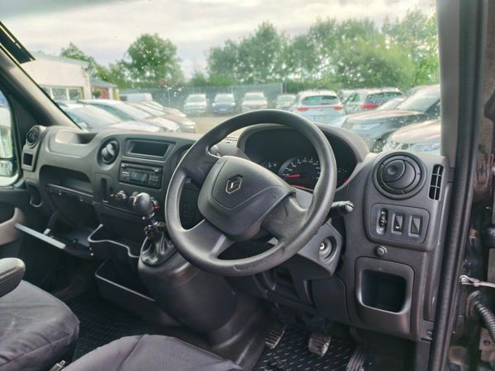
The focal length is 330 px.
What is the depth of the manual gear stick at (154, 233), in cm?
100.0
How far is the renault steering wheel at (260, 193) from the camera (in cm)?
71.8
